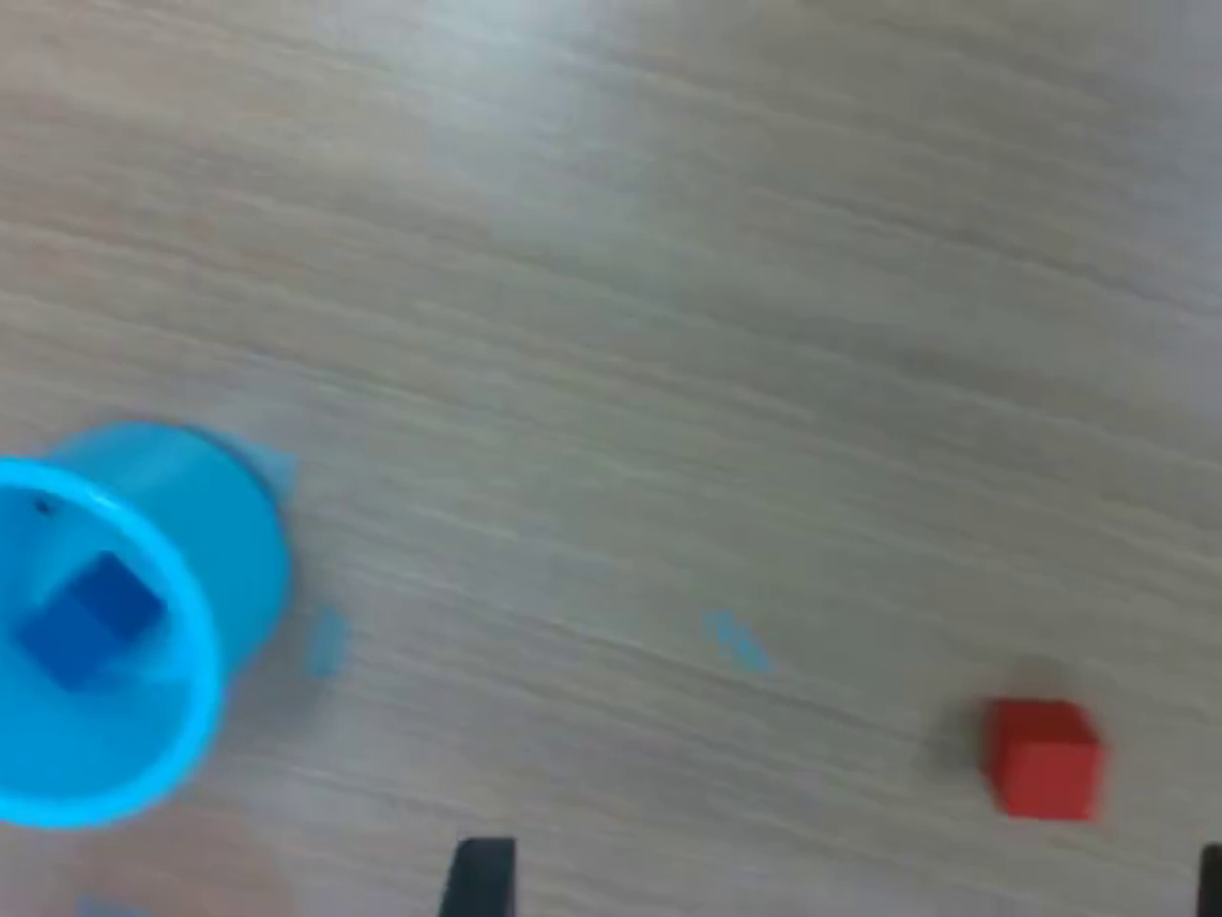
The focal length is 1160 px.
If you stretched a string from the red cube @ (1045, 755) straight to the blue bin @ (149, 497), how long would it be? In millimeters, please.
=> The red cube @ (1045, 755) and the blue bin @ (149, 497) sit about 248 mm from each other.
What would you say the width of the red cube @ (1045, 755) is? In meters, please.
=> In reality, the red cube @ (1045, 755) is 0.033 m wide.
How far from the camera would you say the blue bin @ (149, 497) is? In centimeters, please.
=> The distance between the lens and the blue bin @ (149, 497) is 28.7 cm.
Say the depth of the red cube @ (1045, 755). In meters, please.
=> From where the picture was taken, the red cube @ (1045, 755) is about 0.328 m away.
